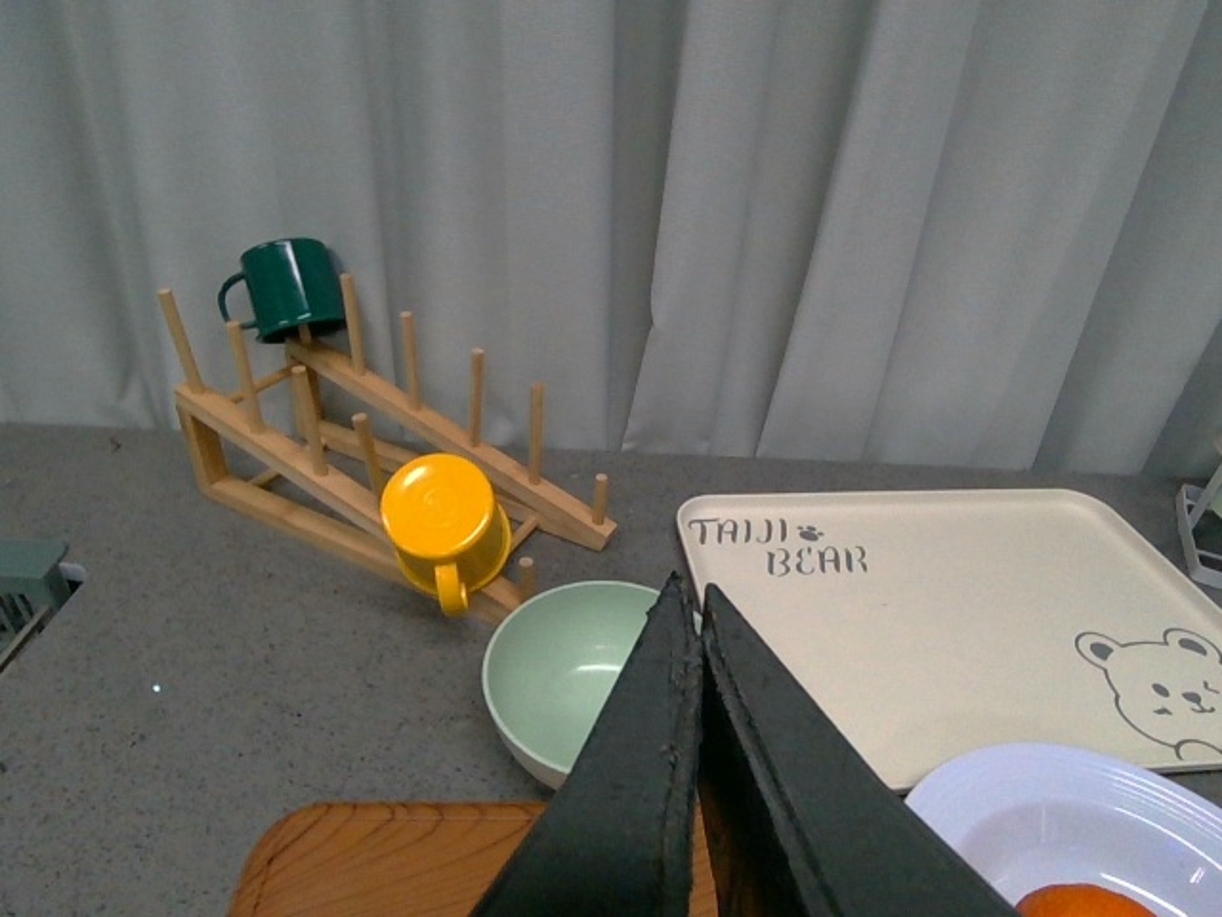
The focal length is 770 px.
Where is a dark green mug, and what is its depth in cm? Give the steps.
Position in the image: (291, 287)
Edge pixels: (272, 242), (286, 340)
Size in the image = sqrt((286 - 272)^2 + (340 - 242)^2) = 99 px
Actual size ≈ 7.9 cm
Depth = focal length * actual size / size in the image = 770 * 7.9 / 99 = 61.4 cm
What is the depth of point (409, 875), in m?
0.36
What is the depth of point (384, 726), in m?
0.44
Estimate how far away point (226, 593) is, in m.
0.53
